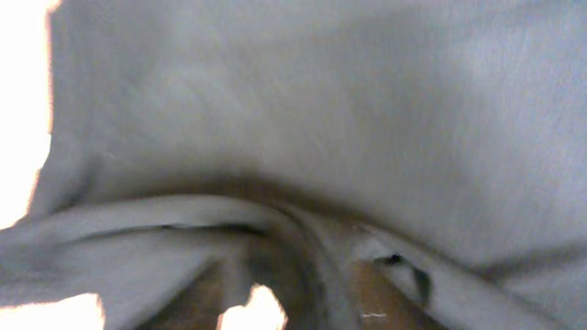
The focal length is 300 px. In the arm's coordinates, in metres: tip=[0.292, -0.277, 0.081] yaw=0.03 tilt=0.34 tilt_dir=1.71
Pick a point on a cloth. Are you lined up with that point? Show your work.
Cloth: at (376, 115)
Going straight down, the gripper lands at: (297, 206)
Gap right in the picture ≈ 0.047 m
Gap up in the picture ≈ 0.057 m
Picture right, in the arm's axes = (cos(yaw), sin(yaw)) = (cos(0.03), sin(0.03)) = (1.000, 0.030)
Picture up, in the arm's axes = (-sin(yaw), cos(yaw)) = (-0.030, 1.000)
Move = gap right × picture right + gap up × picture up = 0.047 × (1.000, 0.030) + 0.057 × (-0.030, 1.000) = (0.045, 0.058) m
Goal = tip + move = (0.292, -0.277) + (0.045, 0.058) = (0.337, -0.219) m
Distance to move = √(0.045² + 0.058²) = 0.073 m
Lined up (within 0.02 m)? 0.073 ≥ 0.02, so no
